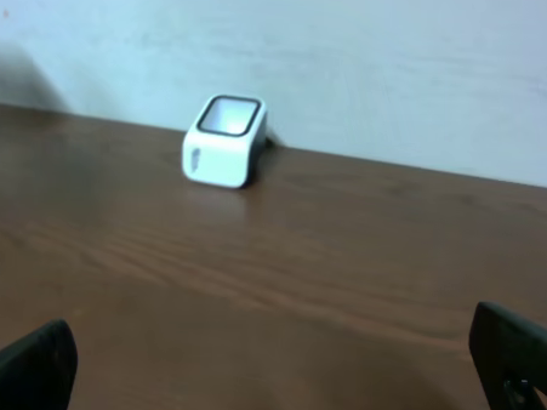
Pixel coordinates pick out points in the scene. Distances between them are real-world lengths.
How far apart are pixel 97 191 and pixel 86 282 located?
0.169m

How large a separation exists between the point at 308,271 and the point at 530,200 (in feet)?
1.123

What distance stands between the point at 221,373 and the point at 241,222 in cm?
19.2

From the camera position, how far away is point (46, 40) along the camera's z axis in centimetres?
65.7

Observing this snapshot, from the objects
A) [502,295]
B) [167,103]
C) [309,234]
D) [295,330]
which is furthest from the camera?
[167,103]

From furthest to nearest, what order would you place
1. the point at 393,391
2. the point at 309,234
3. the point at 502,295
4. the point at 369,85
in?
the point at 369,85, the point at 309,234, the point at 502,295, the point at 393,391

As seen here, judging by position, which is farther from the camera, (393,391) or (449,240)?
(449,240)

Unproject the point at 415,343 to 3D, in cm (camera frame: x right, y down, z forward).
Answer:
(11.1, 10.9, 31.1)

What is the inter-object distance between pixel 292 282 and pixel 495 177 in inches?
14.37

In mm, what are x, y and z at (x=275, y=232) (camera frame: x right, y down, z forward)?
(2, 30, 430)

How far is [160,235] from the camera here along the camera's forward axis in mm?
411

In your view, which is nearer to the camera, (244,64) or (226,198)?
(226,198)

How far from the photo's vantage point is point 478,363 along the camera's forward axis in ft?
0.294

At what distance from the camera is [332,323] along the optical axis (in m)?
0.324

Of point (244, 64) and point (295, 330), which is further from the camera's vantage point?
point (244, 64)

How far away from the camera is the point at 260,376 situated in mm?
278

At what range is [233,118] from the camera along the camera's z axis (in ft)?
1.675

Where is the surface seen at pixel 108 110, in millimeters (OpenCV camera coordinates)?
(-294, -167, 689)

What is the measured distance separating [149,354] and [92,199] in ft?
0.810

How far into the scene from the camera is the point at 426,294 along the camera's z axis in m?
0.361

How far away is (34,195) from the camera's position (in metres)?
0.465

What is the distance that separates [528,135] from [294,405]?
0.465 meters

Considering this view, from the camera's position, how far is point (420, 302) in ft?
1.152
